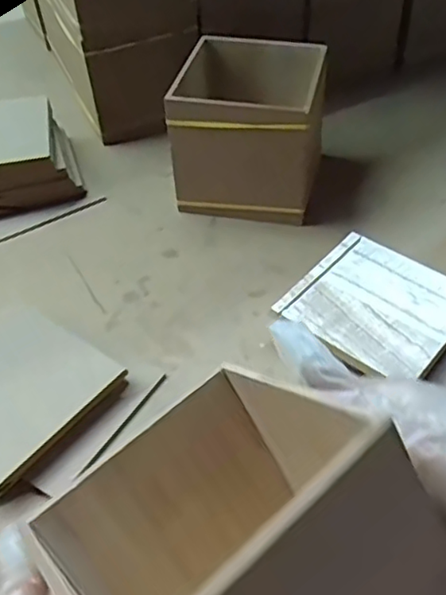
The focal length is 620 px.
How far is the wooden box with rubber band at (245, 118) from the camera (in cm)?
52.9
